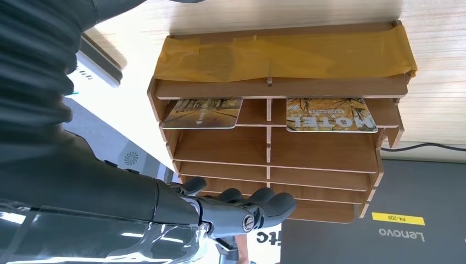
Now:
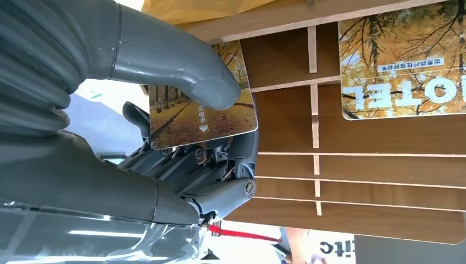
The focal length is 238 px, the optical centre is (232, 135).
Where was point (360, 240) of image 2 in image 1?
[286, 225]
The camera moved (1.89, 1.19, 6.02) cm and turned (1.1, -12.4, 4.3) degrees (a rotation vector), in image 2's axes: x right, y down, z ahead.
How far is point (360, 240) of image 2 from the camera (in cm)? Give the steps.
In image 1: (286, 225)
Lens distortion: small
With the camera's turn undone = (286, 225) rotated by (-1.1, 12.4, -4.3) degrees = (352, 231)
Disparity in y = 231 − 240 = -9 px, too small to triangulate
Depth ≈ 29.8 cm
